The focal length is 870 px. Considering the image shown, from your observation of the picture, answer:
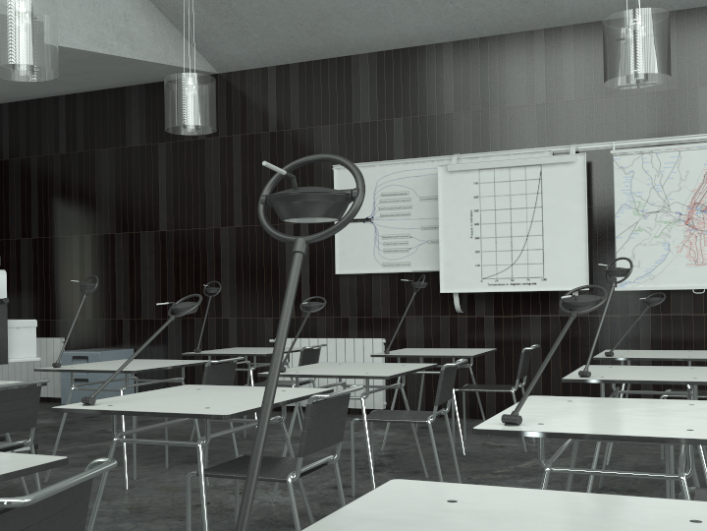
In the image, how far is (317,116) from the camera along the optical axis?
808cm

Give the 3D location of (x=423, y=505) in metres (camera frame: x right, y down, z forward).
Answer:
(0.12, 0.40, 1.46)

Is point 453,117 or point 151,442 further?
point 453,117

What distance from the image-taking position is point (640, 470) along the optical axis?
515 centimetres

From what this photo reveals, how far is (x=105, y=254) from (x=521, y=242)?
14.0 feet

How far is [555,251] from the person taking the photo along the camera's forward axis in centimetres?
702

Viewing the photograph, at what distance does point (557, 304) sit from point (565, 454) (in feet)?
5.92

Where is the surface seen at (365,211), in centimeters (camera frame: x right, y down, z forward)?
(11, -48, 780)

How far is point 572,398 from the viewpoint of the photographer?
307cm

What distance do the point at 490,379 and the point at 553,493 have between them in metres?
5.92

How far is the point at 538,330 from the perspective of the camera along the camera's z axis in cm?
726

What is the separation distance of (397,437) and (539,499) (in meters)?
5.06

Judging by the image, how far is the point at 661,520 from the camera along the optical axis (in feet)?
4.45

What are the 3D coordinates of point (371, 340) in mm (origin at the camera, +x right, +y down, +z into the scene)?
(159, 664, 7685)

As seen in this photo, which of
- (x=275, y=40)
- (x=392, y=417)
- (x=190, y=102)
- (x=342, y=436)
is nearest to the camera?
(x=342, y=436)

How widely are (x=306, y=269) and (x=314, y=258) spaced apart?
0.13m

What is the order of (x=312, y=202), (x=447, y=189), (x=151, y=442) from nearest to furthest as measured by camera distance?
1. (x=312, y=202)
2. (x=151, y=442)
3. (x=447, y=189)

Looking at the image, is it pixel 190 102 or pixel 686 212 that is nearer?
pixel 190 102

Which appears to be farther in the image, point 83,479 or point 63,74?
point 63,74

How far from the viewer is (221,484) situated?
4.80 m

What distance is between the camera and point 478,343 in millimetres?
7435

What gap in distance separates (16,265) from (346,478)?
573 cm

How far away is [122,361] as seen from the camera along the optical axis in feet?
18.0
